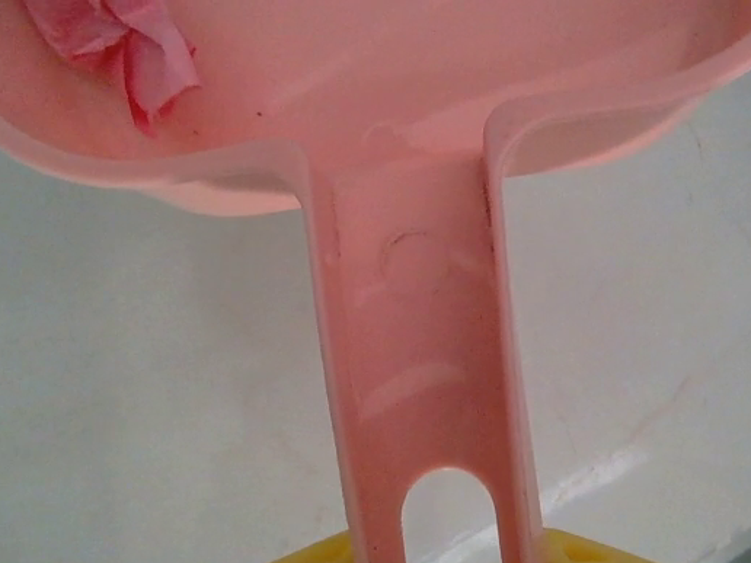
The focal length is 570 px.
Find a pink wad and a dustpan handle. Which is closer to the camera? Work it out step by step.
Pink wad: at (127, 40), depth: about 11.0 cm
Dustpan handle: at (405, 236), depth: about 8.1 cm
Compare the depths: 8.1 < 11.0
Closer to the camera: dustpan handle
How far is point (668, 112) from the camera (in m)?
0.077
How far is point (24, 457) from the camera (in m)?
0.203
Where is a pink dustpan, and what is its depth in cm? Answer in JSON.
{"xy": [392, 112], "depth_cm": 11.0}
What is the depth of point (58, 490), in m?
0.205
